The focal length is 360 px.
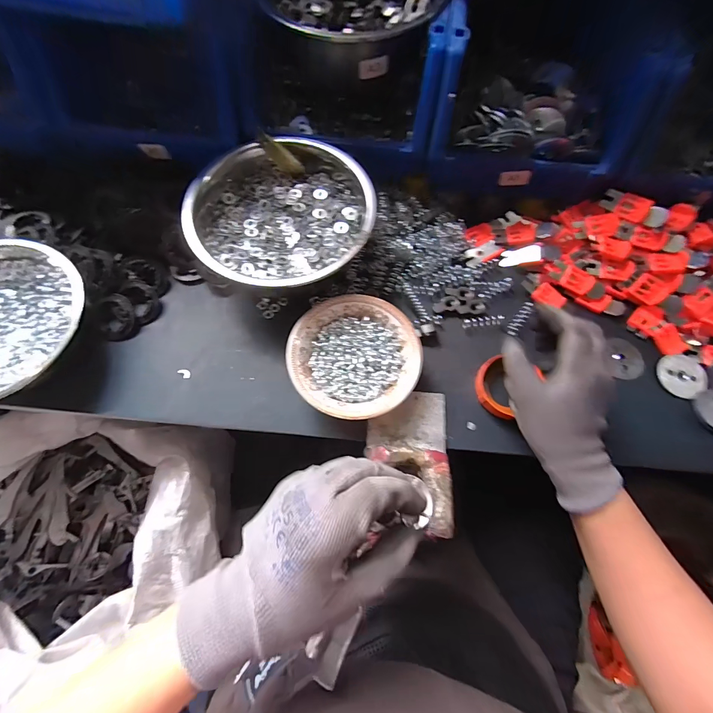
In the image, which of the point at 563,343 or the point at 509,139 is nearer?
the point at 563,343

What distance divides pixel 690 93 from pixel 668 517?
602mm

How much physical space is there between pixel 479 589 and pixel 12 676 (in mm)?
531

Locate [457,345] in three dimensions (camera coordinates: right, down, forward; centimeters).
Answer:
(11.0, -1.2, 38.8)

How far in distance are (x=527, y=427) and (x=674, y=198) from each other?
325 millimetres

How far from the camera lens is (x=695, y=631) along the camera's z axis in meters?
0.26

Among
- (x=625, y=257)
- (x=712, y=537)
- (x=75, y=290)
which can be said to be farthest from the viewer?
(x=712, y=537)

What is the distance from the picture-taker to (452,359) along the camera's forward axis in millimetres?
386

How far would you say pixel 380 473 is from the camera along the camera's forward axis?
0.721 ft

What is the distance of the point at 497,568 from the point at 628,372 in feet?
0.98

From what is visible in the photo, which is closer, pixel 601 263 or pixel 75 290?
pixel 75 290

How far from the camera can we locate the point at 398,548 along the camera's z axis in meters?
0.21

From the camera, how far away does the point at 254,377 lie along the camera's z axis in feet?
1.23

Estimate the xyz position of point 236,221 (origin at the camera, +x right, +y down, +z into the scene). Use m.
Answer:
(-0.129, -0.145, 0.382)

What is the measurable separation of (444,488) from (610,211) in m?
0.36

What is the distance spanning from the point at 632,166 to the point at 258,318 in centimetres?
42.8

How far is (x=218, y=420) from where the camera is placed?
0.35 meters

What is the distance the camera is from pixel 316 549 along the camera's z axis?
18.3 centimetres

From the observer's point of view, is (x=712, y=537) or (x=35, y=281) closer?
(x=35, y=281)

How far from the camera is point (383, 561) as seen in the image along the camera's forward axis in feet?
0.68

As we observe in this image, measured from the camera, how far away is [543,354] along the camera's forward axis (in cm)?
34.3

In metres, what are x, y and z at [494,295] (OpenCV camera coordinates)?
(0.158, -0.070, 0.405)

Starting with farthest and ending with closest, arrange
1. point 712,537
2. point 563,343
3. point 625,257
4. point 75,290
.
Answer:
point 712,537, point 625,257, point 75,290, point 563,343
